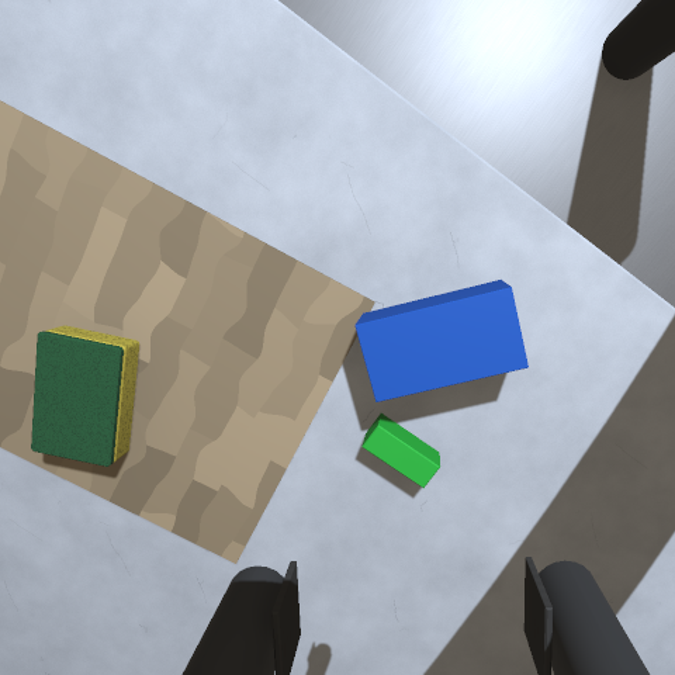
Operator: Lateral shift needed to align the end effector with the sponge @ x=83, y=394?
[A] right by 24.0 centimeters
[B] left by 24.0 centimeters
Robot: [B]
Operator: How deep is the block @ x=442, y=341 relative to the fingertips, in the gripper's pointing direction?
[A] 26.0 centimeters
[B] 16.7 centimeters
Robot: [A]
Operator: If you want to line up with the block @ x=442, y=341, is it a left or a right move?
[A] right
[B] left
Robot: [A]
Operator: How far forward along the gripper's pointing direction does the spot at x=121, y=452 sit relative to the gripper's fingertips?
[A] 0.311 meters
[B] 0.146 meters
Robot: [A]
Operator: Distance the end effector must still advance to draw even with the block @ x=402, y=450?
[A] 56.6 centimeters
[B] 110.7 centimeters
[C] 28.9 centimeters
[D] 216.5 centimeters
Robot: [C]
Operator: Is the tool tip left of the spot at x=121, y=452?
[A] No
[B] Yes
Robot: [A]
